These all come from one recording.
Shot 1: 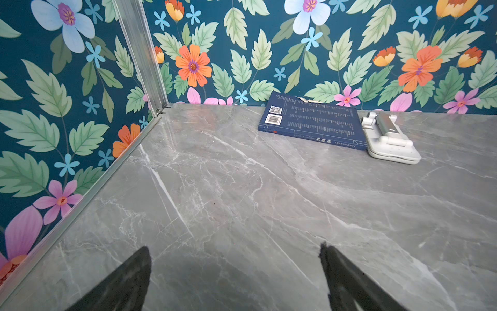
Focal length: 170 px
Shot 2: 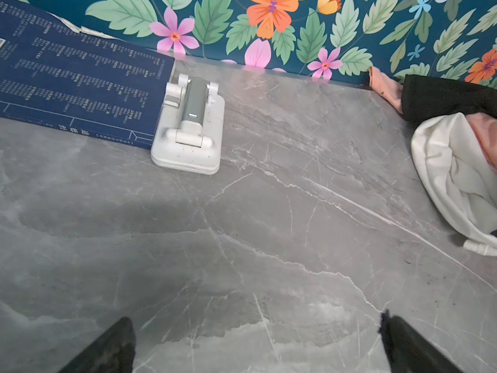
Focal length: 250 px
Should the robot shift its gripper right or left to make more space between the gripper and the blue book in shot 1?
left
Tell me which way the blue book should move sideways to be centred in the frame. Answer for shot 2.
right
